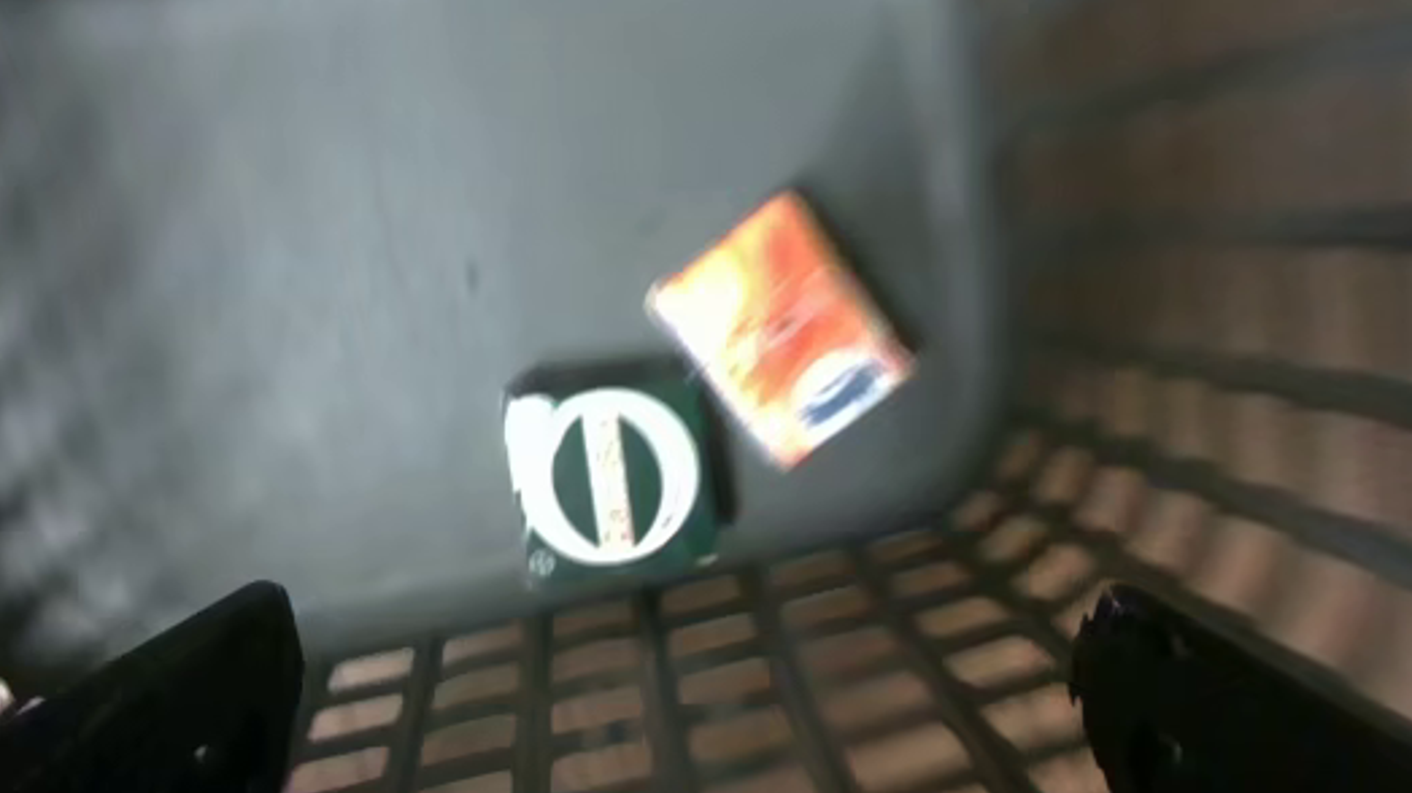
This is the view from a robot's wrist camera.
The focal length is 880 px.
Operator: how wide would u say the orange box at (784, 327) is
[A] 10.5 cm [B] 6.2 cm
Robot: [B] 6.2 cm
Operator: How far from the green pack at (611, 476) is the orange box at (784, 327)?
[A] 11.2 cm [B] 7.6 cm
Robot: [B] 7.6 cm
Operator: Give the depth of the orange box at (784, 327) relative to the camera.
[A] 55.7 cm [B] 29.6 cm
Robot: [B] 29.6 cm
